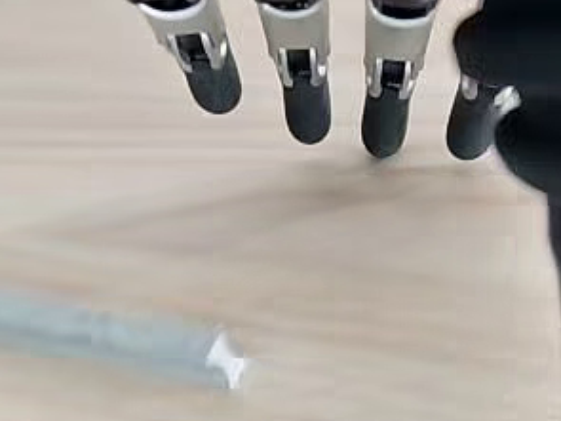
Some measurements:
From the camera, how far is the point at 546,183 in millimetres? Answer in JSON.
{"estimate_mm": 61}
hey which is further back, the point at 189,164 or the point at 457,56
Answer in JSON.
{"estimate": "point at 189,164"}
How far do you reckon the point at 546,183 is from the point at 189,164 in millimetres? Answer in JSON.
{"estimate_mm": 179}
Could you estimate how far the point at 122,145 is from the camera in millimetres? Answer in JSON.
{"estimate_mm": 248}
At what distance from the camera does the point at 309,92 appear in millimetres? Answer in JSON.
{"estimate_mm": 167}
